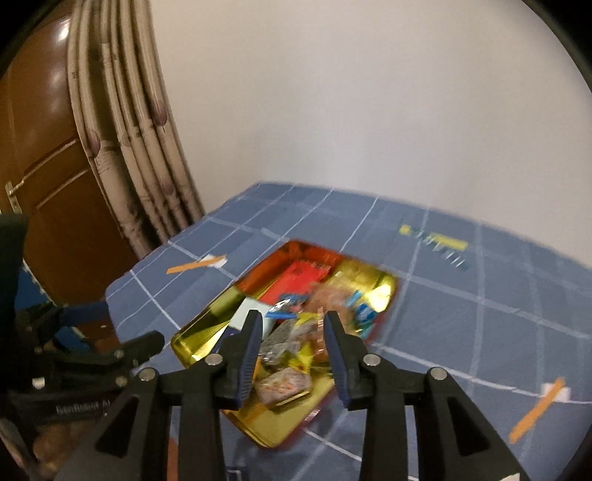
**Question:** Along the viewing direction, how far away is the tray at 207,326?
(A) 27.1 cm (B) 14.1 cm
**Answer:** (A)

**Question:** What distance separates the surface at 141,161 from the camera?
(A) 78.6 cm (B) 53.0 cm (C) 116.7 cm
**Answer:** (A)

**Question:** Do you think the surface at 351,228 or the surface at 186,214 is closer to the camera?
(A) the surface at 351,228 (B) the surface at 186,214
**Answer:** (A)

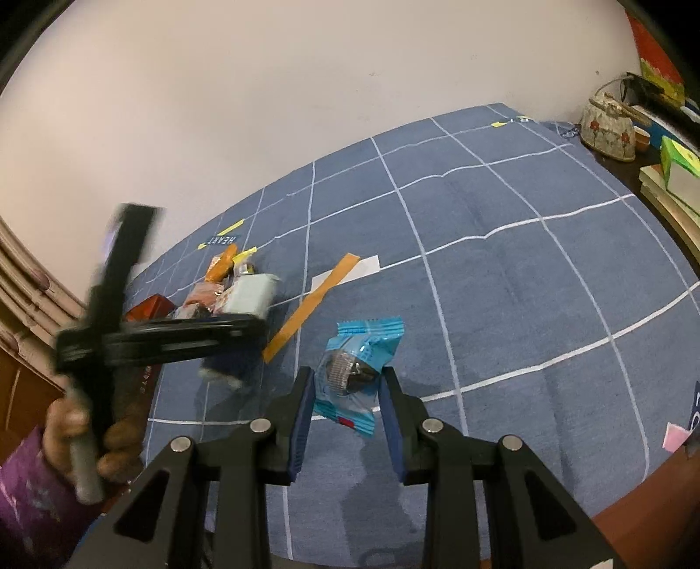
**Question:** Along the viewing direction, how far away is the blue-wrapped chocolate snack at 357,372?
(A) 18.2 cm (B) 11.0 cm
**Answer:** (B)

**Question:** What distance separates the blue grid tablecloth at 502,306 from the camera?
(A) 6.4 cm (B) 10.5 cm (C) 28.6 cm (D) 17.4 cm
**Answer:** (D)

**Question:** Do you think the surface at 360,183 or the surface at 242,191 is closer to the camera?
(A) the surface at 360,183 (B) the surface at 242,191
**Answer:** (A)

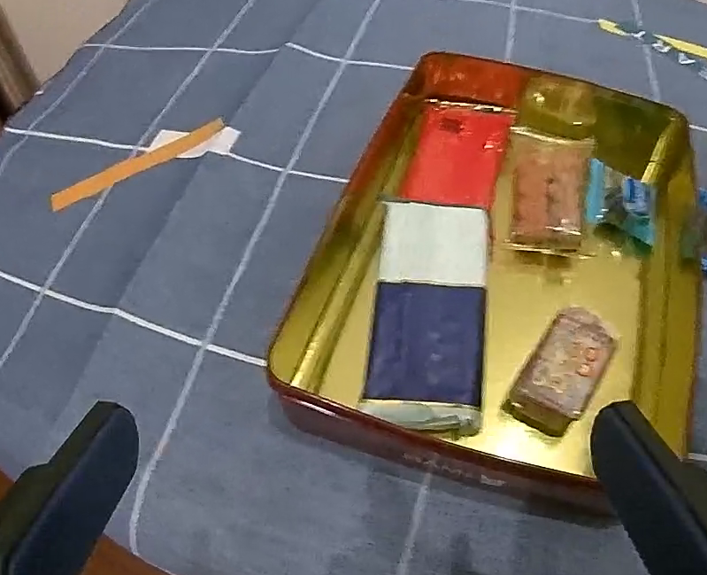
**Question:** Along the viewing direction, how far away is the red pack at 450,159?
(A) 7.2 cm (B) 31.4 cm (C) 15.0 cm (D) 3.4 cm
**Answer:** (B)

**Question:** What distance separates the gold-lined tin tray at 672,319 from the camera?
(A) 24.9 cm (B) 35.2 cm
**Answer:** (A)

**Question:** Do you think the surface at 224,2 or the surface at 19,174 is closer to the camera?
(A) the surface at 224,2 (B) the surface at 19,174
**Answer:** (B)

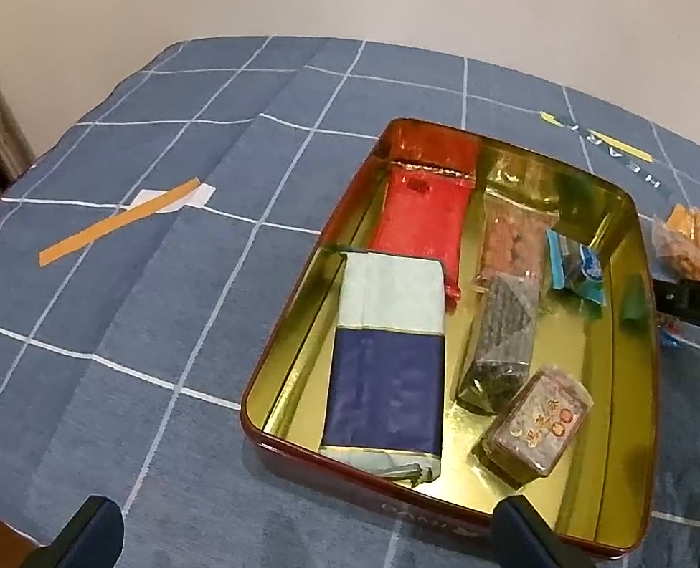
**Question:** Along the viewing direction, how far away is the blue-trimmed sweet at 576,270?
(A) 6.3 cm (B) 24.8 cm (C) 12.5 cm (D) 49.1 cm
**Answer:** (B)

**Question:** What distance separates the surface at 401,343 from the camera?
(A) 31.0 cm (B) 21.0 cm
**Answer:** (B)

**Question:** Do you think the dark packet at 504,338 or the red packet at 425,223 is closer to the camera?
(A) the red packet (B) the dark packet
**Answer:** (B)

